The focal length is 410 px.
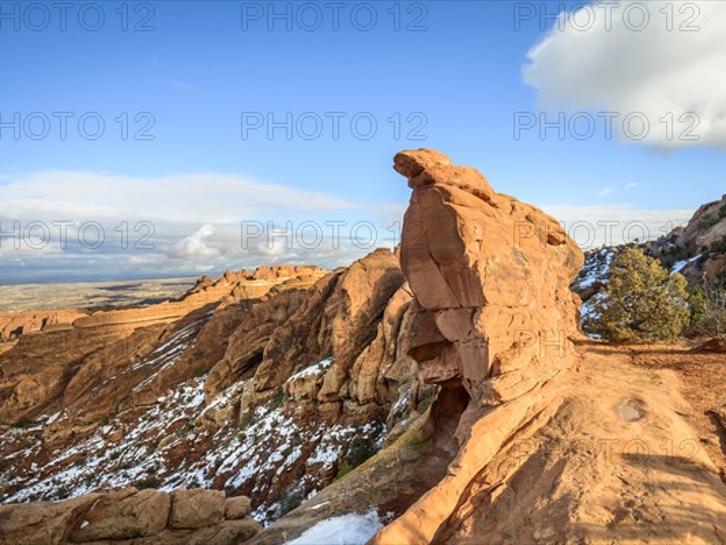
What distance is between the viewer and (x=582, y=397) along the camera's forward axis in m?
11.3

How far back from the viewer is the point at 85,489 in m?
30.7

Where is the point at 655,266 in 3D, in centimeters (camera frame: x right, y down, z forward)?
(1525, -31, 2101)

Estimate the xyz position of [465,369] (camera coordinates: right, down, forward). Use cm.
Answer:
(325, 309, 1297)

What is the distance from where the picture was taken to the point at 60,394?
156ft

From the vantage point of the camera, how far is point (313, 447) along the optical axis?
25.9 metres

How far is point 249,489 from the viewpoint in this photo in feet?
81.6

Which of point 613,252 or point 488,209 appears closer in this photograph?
point 488,209

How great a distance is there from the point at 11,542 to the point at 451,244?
1538 centimetres

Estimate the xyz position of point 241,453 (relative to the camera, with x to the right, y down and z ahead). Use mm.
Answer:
(-8258, 12342, 28404)

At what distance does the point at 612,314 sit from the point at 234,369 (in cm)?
3029

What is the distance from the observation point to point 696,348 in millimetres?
17050

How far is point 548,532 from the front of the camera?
25.1 ft

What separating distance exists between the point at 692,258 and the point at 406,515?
5549 cm

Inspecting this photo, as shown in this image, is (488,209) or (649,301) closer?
(488,209)

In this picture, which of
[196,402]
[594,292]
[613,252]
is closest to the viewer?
[196,402]

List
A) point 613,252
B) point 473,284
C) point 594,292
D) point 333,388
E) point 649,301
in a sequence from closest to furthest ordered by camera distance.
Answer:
point 473,284, point 649,301, point 333,388, point 594,292, point 613,252

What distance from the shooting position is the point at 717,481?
8329 mm

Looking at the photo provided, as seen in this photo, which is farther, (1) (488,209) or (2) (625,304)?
(2) (625,304)

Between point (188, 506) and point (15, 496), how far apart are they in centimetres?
2756

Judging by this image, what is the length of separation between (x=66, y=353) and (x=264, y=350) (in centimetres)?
3401

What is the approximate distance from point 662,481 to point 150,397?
4226cm

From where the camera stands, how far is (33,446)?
39721 mm
